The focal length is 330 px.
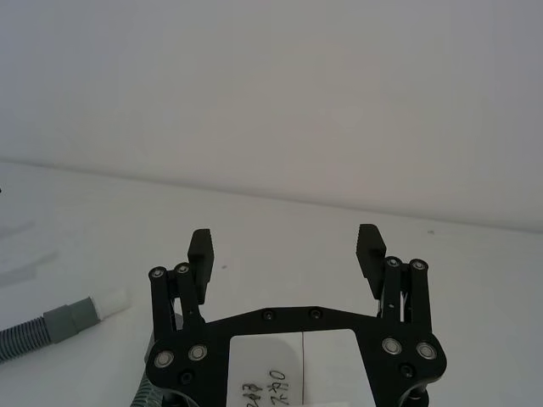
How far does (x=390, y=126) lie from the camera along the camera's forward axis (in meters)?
0.409

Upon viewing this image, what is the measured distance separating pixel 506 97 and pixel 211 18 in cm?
35.1

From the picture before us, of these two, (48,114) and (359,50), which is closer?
(359,50)

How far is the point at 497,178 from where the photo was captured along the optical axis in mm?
416

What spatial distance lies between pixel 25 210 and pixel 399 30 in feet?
1.609

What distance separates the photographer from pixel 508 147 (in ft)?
1.293

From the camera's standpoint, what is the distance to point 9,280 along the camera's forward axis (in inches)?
12.35

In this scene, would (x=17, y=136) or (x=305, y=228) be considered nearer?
(x=305, y=228)

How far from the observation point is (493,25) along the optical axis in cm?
33.9

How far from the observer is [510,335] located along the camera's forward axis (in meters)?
0.289

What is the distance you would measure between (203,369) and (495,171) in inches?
17.36

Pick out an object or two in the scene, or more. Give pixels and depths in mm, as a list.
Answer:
- grey cuff (67,320): 271 mm

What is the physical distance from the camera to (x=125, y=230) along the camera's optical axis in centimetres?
38.6

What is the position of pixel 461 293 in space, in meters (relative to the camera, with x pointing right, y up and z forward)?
(0.186, -0.089, 0.326)

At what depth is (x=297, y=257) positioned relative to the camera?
360 millimetres

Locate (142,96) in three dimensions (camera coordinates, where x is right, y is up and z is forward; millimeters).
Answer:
(-181, 149, 461)

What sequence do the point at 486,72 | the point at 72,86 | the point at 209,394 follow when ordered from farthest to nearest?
the point at 72,86 → the point at 486,72 → the point at 209,394

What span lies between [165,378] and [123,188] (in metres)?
0.417
